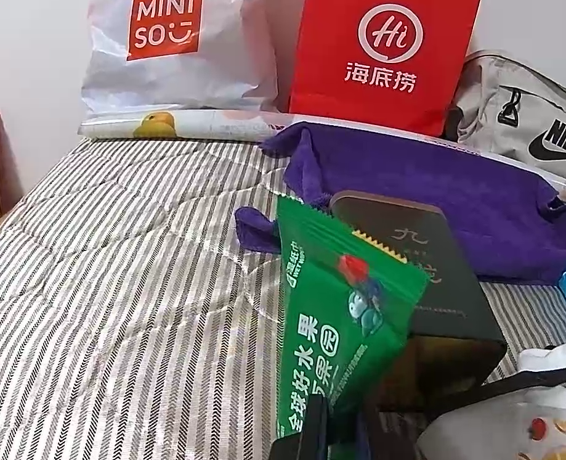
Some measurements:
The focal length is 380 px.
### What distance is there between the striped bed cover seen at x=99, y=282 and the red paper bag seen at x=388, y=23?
about 0.442 m

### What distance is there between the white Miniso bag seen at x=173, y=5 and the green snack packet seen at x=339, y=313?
about 0.417 m

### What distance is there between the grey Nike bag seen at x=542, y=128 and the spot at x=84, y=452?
about 0.643 m

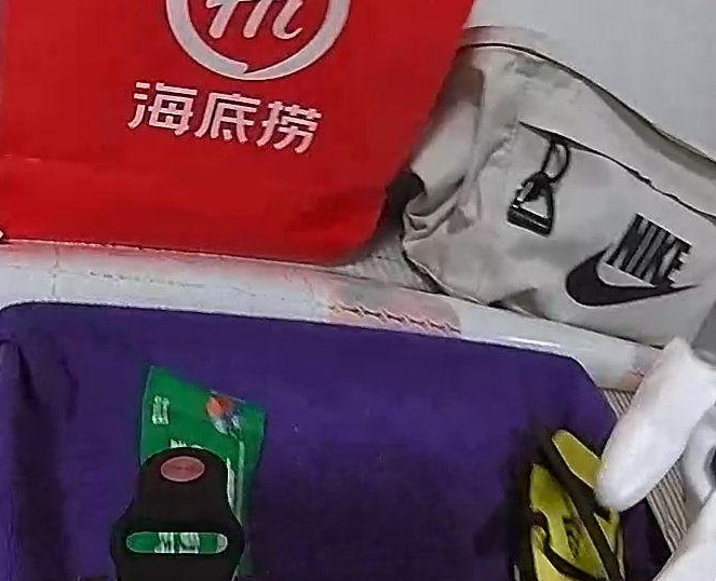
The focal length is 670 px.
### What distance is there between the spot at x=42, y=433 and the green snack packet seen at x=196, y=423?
about 0.068 m

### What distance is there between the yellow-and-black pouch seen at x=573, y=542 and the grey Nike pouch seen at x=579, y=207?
about 0.215 m

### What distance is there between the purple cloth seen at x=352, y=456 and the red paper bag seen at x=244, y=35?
about 0.205 m

